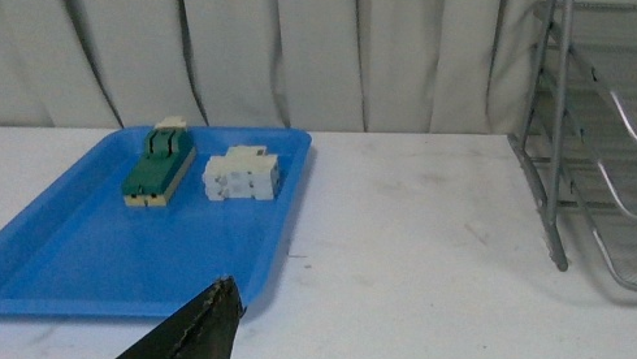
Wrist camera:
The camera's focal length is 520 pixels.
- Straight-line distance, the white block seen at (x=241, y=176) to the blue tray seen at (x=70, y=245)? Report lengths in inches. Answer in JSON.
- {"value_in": 7.0}
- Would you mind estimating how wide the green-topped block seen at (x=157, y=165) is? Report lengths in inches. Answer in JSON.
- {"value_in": 2.2}
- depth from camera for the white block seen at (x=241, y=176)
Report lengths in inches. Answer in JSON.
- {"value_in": 22.5}
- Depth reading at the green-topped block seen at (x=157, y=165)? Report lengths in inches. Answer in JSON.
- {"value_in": 23.3}
